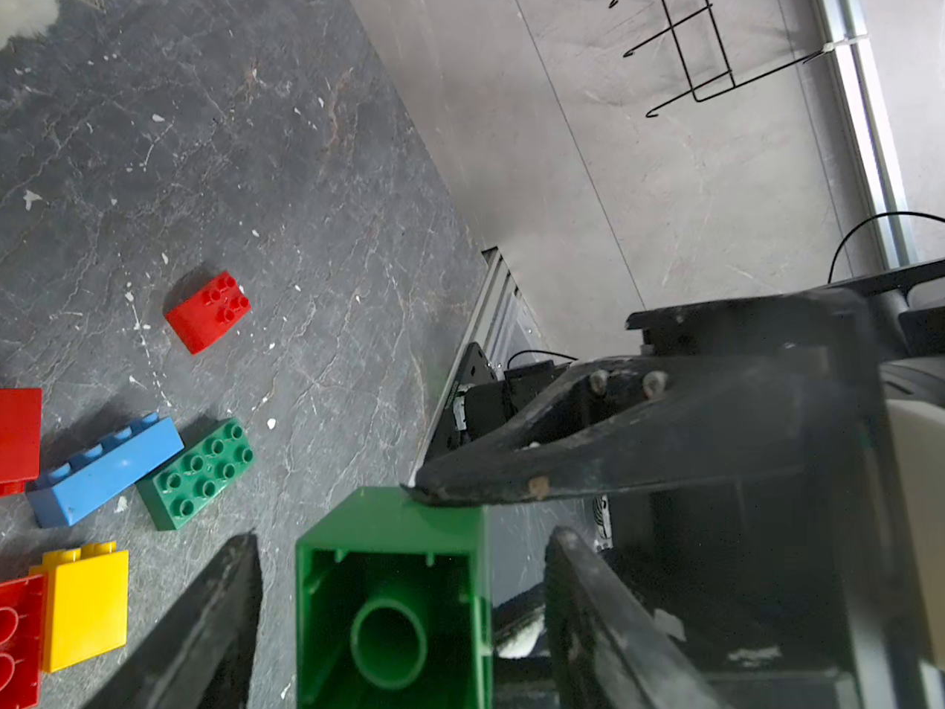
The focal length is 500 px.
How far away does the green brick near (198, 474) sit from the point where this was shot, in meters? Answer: 0.297 m
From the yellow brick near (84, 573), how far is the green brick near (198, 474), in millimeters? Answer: 74 mm
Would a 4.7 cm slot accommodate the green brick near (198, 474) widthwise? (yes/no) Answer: yes
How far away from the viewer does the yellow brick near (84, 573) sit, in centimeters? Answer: 23.0 cm
